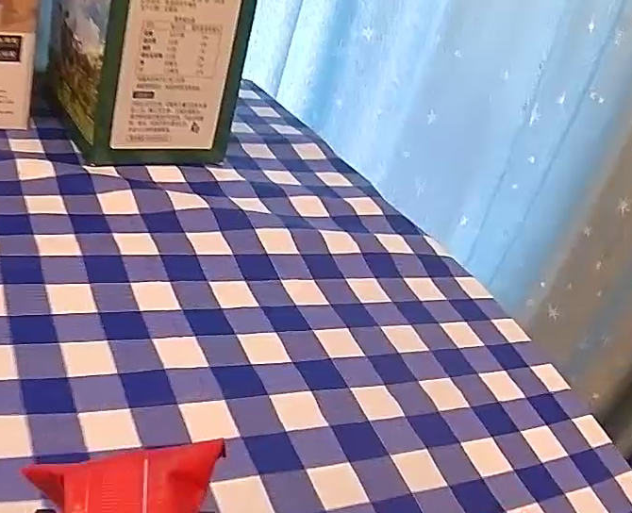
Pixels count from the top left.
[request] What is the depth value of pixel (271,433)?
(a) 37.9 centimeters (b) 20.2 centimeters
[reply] (a) 37.9 centimeters
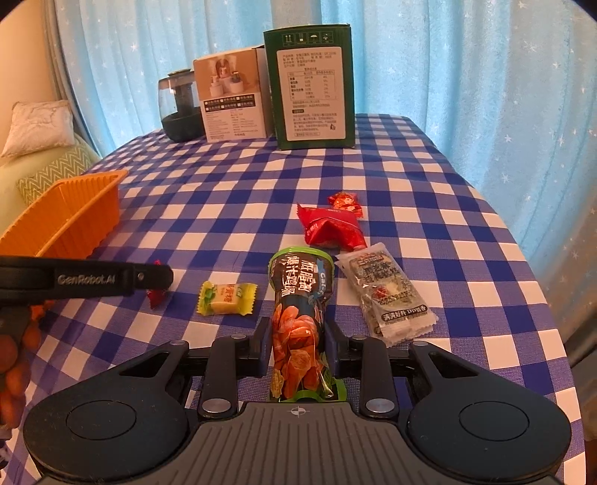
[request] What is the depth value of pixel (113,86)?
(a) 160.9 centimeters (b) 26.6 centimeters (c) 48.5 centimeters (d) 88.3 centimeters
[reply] (d) 88.3 centimeters
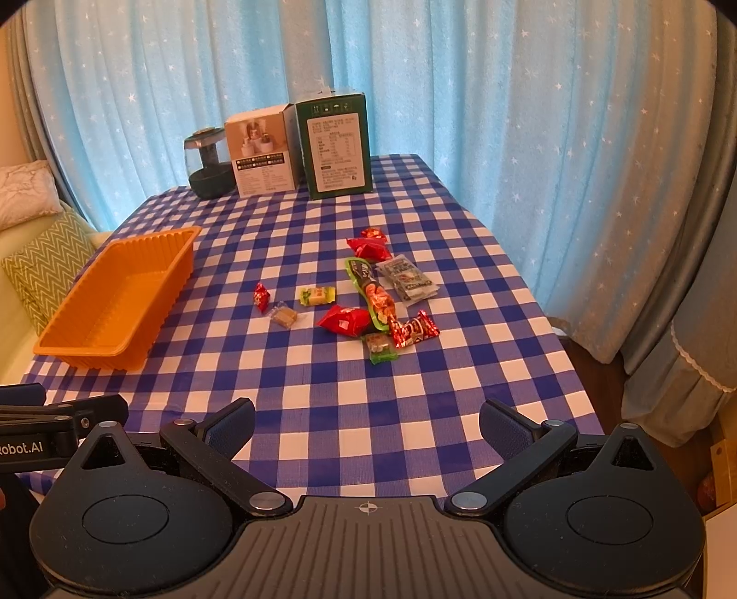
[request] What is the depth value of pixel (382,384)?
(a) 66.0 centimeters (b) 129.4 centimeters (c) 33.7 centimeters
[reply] (c) 33.7 centimeters
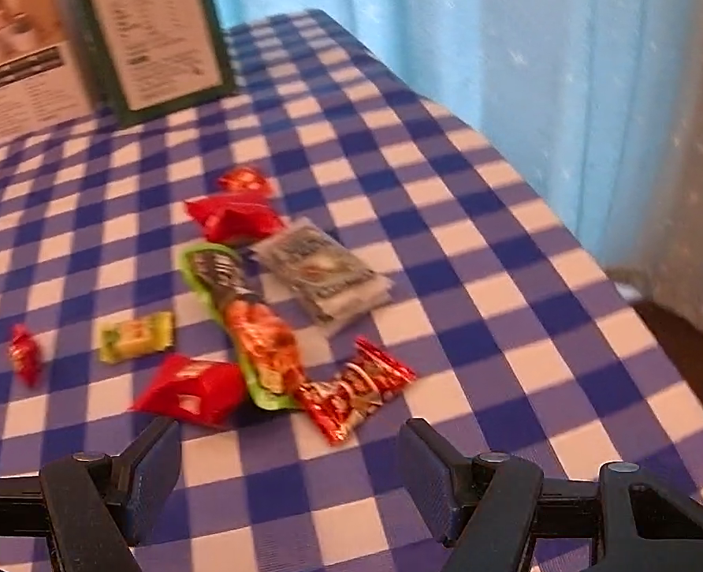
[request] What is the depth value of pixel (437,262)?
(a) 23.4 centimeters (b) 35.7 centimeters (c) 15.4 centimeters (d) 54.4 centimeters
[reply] (b) 35.7 centimeters
